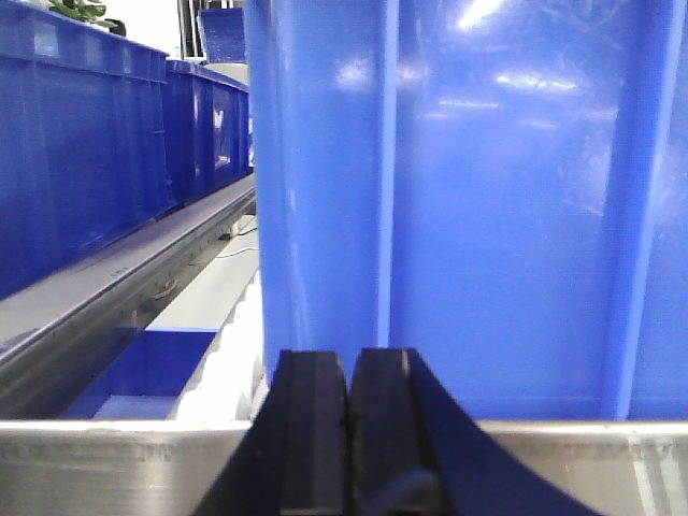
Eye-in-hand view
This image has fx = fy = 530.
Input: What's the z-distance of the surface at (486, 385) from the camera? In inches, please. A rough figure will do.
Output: around 7 in
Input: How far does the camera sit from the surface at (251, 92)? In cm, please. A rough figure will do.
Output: around 16 cm
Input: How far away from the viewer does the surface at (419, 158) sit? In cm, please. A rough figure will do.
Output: around 16 cm
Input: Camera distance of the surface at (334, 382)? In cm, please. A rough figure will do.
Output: around 10 cm
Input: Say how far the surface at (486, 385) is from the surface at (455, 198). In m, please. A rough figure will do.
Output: around 0.07 m
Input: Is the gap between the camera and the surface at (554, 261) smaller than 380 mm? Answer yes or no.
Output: yes
